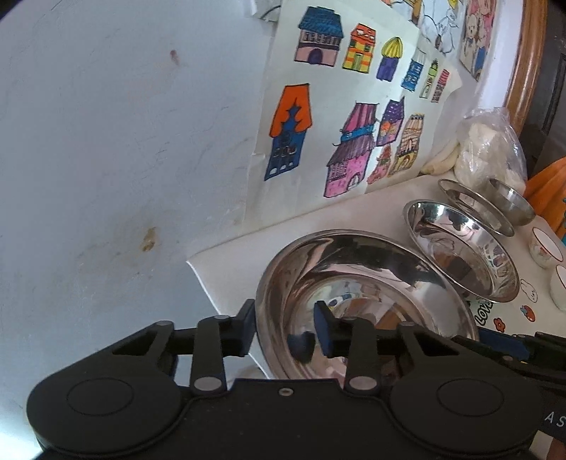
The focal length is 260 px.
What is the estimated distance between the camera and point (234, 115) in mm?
156

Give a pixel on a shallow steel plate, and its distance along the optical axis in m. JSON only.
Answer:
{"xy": [474, 209], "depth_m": 0.386}

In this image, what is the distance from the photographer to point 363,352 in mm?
76

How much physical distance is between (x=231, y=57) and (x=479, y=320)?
298mm

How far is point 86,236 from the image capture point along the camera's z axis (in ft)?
0.440

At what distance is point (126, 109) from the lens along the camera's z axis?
0.109 m

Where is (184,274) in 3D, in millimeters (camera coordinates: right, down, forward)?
(-86, 25, 214)

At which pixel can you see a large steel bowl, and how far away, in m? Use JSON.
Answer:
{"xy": [361, 280], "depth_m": 0.192}

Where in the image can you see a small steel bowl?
(513, 203)

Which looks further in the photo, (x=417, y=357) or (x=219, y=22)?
(x=219, y=22)

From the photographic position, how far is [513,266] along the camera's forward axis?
0.224m

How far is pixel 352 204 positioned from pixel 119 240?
0.243 metres

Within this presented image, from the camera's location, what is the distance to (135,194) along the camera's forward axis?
0.473 ft

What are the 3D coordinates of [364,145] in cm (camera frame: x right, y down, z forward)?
(8.8, -11.1, 27.4)

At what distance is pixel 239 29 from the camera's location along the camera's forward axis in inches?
4.58

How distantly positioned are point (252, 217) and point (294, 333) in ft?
0.358

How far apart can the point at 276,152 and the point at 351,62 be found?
106 millimetres

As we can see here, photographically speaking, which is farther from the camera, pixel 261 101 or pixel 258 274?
pixel 258 274

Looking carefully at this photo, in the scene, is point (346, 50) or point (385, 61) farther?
point (385, 61)

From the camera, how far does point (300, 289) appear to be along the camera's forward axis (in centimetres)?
18.1
